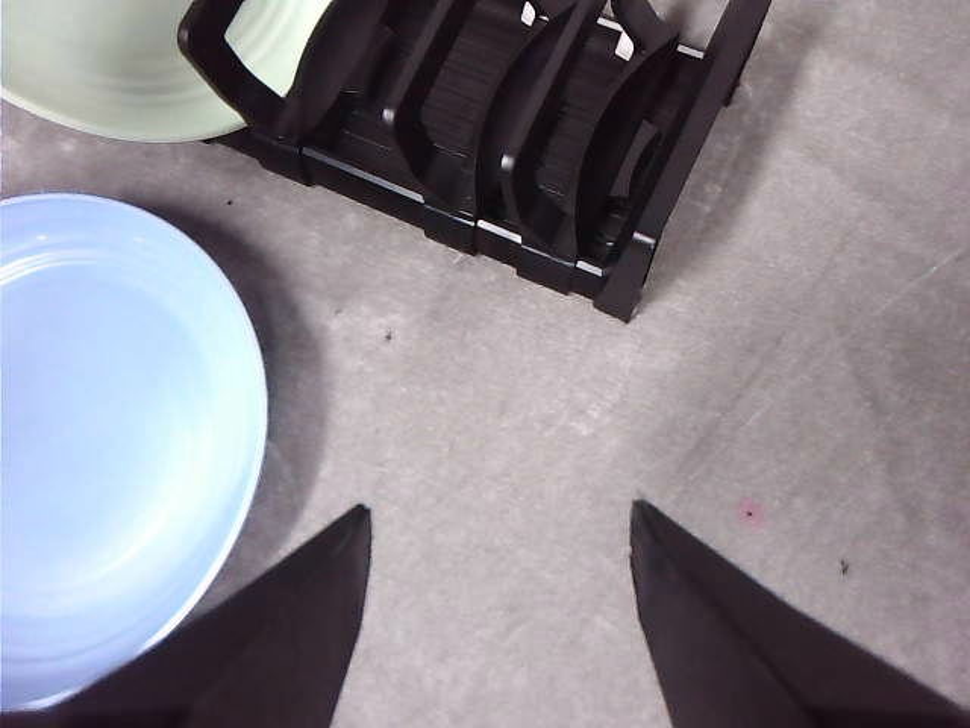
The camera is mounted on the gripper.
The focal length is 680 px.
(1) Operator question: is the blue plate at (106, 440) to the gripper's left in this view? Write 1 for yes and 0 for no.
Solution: 1
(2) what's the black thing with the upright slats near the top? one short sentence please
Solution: it looks like a black dish rack.
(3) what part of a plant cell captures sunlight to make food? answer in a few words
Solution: the chloroplast
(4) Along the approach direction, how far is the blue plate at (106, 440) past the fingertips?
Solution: Roughly 14.8 centimeters
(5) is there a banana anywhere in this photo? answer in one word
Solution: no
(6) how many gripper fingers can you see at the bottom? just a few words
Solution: two gripper fingers
